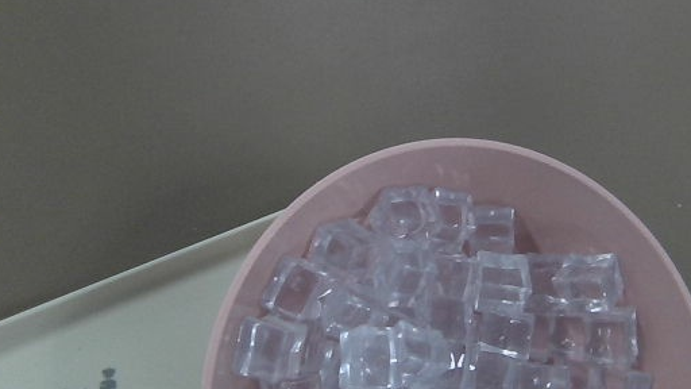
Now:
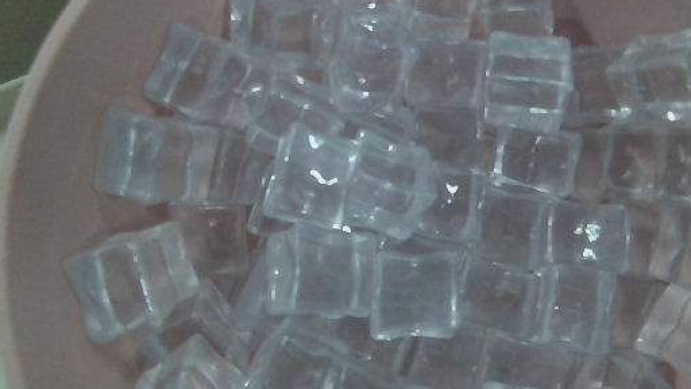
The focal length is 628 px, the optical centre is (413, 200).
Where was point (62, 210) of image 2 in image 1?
out of view
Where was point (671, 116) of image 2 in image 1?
[592, 308]
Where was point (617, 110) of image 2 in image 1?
[558, 301]
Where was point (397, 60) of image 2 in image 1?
[419, 271]
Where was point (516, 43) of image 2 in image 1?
[493, 259]
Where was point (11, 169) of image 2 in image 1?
[206, 368]
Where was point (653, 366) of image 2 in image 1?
out of view
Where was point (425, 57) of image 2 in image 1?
[437, 269]
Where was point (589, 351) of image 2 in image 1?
out of view
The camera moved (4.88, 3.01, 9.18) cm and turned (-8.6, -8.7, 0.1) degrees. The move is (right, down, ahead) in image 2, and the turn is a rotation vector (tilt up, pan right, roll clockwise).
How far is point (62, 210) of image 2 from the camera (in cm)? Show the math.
In image 1: out of view, so can't triangulate
Estimated depth ≈ 14.7 cm
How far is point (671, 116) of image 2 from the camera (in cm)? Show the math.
In image 1: (592, 308)
Lens distortion: small
With the camera's turn undone = (592, 308) rotated by (8.6, 8.7, -0.1) degrees = (697, 216)
Parallax in y = 216 − 116 = 100 px
Pixels from centre = 216 − 200 = 16 px
Depth = (focal length × move down − pixels from centre × move ahead) ÷ parallax = (628 × 3.01 − 16 × 9.18) ÷ 100 = (1890.28 − 146.88) ÷ 100 = 1743.4 ÷ 100 = 17.4 cm
